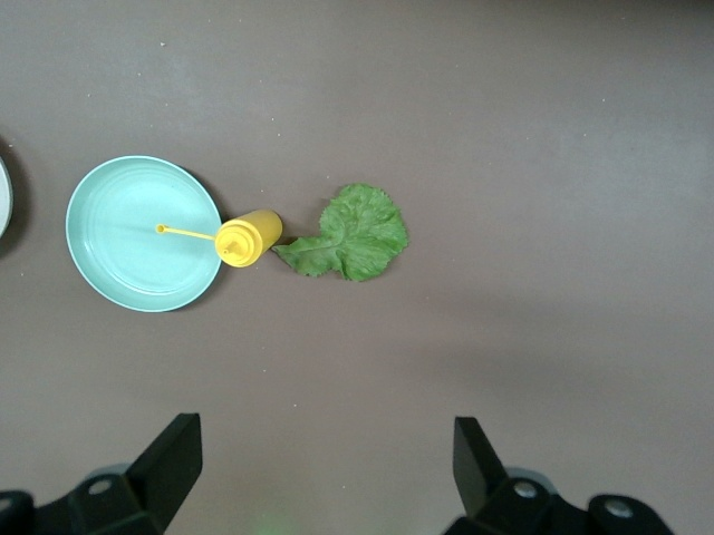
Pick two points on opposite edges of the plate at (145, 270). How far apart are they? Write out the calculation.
Actual size ≈ 19.8 cm
Edges: (143, 156), (143, 310)
Apparent size = 310 - 156 = 154 px
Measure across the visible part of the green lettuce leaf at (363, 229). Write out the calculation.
Actual size ≈ 14.1 cm
Edges: (310, 274), (394, 204)
Apparent size = √((394 - 310)² + (274 - 204)²) = 109 px
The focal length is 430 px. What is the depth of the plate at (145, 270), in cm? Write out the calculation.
Distance from the camera = focal length × actual size / apparent size = 430 × 19.8 / 154 = 55.3 cm
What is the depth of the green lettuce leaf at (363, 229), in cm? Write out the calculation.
Distance from the camera = focal length × actual size / apparent size = 430 × 14.1 / 109 = 55.6 cm
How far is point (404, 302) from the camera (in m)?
0.581
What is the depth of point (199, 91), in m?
0.528
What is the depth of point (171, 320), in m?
0.589
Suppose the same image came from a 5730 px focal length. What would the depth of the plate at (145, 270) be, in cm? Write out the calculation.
Distance from the camera = focal length × actual size / apparent size = 5730 × 19.8 / 154 = 736.7 cm
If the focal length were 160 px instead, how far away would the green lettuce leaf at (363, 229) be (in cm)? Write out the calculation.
Distance from the camera = focal length × actual size / apparent size = 160 × 14.1 / 109 = 20.7 cm
